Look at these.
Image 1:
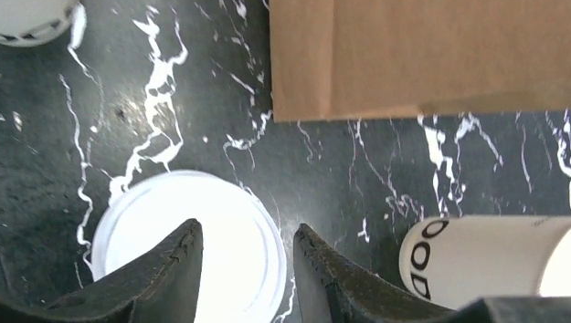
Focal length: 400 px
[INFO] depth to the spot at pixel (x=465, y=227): 9.7 inches
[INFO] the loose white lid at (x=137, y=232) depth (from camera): 7.5 inches
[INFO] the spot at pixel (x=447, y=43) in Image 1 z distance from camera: 5.1 inches
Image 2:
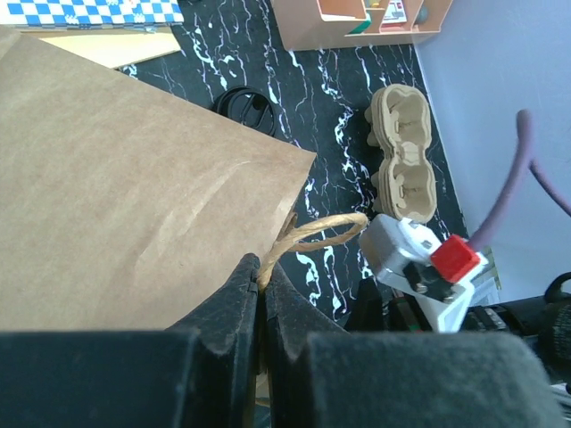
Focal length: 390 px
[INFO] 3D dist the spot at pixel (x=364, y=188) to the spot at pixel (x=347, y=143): 3.1 inches
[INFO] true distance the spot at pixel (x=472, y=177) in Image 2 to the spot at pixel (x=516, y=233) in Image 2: 5.1 inches
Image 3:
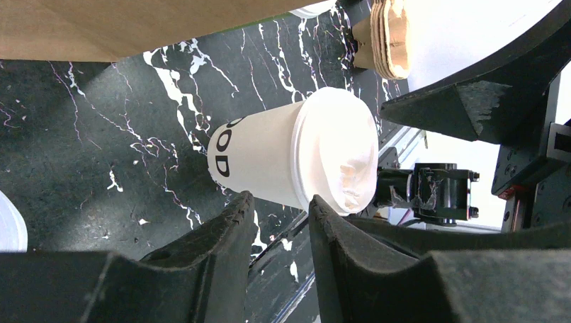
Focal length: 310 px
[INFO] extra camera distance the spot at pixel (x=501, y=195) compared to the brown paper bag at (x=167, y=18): 1.7 inches
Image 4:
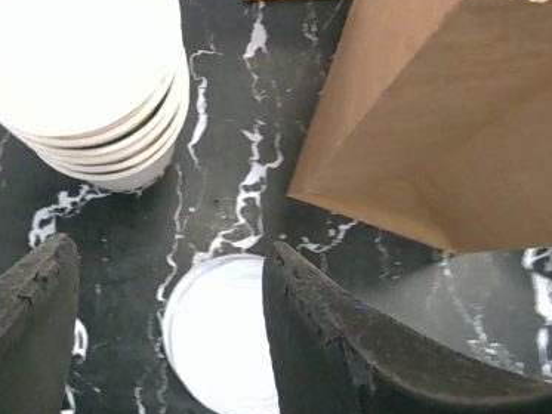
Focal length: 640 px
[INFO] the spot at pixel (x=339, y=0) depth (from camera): 18.0 inches
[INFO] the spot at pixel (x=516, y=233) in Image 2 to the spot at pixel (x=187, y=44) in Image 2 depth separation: 10.2 inches
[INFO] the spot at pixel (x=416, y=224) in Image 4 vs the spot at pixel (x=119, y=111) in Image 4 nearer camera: the spot at pixel (x=119, y=111) in Image 4
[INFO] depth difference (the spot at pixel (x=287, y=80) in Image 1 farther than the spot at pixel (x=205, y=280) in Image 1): 1.3 inches
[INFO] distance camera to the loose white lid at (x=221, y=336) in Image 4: 15.1 inches
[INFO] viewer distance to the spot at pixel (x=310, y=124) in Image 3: 7.2 inches
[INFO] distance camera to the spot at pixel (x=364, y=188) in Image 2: 24.7 inches
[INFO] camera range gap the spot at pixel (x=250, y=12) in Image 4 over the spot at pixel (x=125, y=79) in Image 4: 8.5 inches
